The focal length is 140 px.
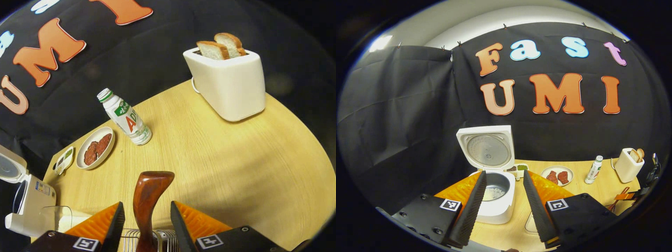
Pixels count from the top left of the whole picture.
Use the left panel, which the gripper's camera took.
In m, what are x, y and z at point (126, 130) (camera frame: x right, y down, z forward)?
(-0.110, 0.012, 0.361)

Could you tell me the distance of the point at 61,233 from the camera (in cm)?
4.5

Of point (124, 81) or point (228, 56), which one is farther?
point (124, 81)

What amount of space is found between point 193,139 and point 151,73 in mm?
416

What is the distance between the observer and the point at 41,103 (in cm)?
56.0

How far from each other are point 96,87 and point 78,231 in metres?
0.664

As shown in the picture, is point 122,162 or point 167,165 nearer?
point 167,165

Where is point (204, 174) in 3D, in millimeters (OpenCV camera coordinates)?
(75, 104, 255)

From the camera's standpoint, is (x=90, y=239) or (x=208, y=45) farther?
(x=208, y=45)

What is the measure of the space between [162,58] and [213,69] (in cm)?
40.6

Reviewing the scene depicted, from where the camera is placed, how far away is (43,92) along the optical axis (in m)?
0.519

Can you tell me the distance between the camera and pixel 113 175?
0.362 metres

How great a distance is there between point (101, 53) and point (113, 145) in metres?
0.443

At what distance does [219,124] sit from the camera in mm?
335

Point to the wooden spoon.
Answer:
(147,214)

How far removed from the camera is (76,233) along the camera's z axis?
0.183 feet

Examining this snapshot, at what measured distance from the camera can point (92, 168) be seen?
0.415 metres

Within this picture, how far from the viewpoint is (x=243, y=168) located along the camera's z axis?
0.226 meters
